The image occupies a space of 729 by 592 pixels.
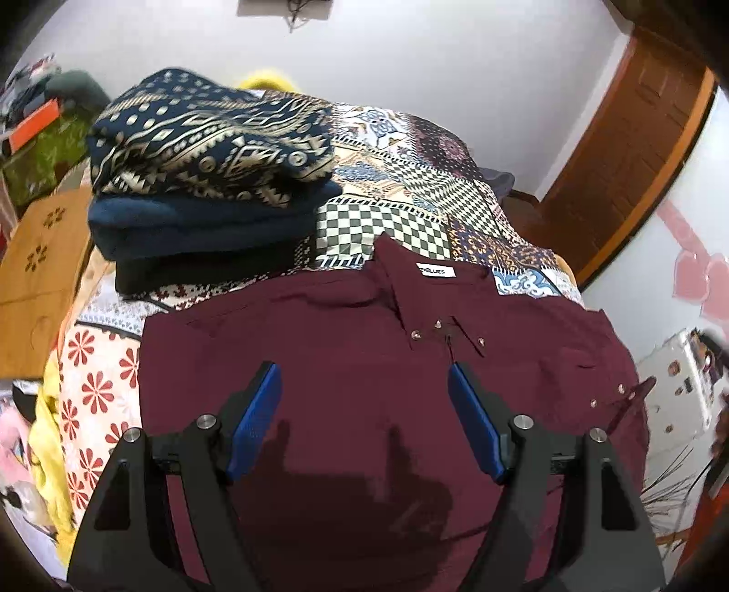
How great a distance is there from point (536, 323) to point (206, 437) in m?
0.379

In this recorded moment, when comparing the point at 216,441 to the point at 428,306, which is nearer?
the point at 216,441

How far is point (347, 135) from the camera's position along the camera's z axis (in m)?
0.530

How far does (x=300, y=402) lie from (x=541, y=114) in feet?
6.974

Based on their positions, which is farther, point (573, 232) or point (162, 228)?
point (573, 232)

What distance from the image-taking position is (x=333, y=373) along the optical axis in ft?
0.745

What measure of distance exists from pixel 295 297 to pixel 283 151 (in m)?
0.136

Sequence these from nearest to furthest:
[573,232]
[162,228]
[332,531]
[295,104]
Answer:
[332,531]
[162,228]
[295,104]
[573,232]

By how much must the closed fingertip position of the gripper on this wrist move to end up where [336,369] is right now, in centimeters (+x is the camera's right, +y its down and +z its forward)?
(-2.4, 2.9, 10.0)

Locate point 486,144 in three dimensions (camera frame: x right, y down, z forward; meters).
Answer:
(0.797, -0.984, 1.533)

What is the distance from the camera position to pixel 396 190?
0.423 metres

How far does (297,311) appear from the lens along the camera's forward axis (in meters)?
0.257

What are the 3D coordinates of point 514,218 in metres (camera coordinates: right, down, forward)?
(1.043, -0.526, 1.717)

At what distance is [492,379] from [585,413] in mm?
119

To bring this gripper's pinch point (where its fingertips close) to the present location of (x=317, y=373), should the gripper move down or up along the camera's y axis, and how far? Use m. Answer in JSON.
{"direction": "down", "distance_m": 0.031}

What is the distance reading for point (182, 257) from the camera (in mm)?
245

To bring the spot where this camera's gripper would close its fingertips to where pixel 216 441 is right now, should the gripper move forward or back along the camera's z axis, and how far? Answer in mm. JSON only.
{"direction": "back", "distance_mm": 66}

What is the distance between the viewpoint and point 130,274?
226 millimetres

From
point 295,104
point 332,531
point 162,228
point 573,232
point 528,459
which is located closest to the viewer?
point 528,459

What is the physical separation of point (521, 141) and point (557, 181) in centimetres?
49.7

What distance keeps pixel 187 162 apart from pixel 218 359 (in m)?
0.159

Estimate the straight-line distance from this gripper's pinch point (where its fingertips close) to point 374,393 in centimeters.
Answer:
10.4

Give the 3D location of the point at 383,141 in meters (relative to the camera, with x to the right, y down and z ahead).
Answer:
(0.041, -0.354, 0.581)

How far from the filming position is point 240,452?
6.7 centimetres

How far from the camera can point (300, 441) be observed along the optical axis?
0.177 meters

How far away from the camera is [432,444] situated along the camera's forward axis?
19.7 centimetres

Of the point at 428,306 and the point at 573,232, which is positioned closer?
the point at 428,306
